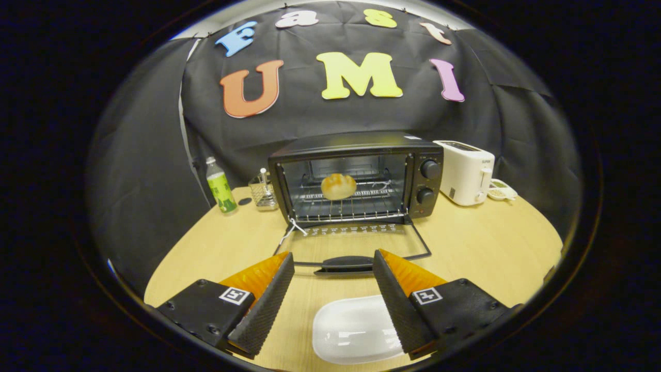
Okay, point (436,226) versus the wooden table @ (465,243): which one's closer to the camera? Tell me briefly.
The wooden table @ (465,243), I think.
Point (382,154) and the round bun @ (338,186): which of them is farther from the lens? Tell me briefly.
I think the round bun @ (338,186).
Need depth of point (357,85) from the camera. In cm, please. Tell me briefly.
55.3 centimetres from the camera.
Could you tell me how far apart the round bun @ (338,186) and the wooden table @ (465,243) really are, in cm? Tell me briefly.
It comes to 31.8 centimetres.
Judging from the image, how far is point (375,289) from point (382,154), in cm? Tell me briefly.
They're about 25.9 centimetres apart.
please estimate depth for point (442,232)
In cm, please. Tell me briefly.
It's 30.0 centimetres away.
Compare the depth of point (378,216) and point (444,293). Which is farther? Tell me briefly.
That would be point (378,216).
